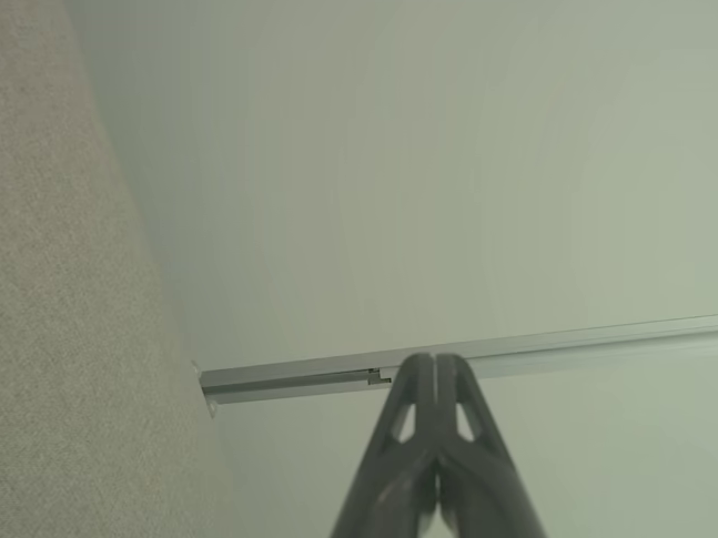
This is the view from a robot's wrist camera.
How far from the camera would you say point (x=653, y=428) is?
78.3 centimetres.

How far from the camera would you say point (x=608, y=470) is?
81.7 centimetres.

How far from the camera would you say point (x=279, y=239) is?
70.5 centimetres.

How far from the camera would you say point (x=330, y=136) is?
65.8 centimetres.

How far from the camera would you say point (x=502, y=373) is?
76.4 centimetres.

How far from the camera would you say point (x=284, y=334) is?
75.7 centimetres.

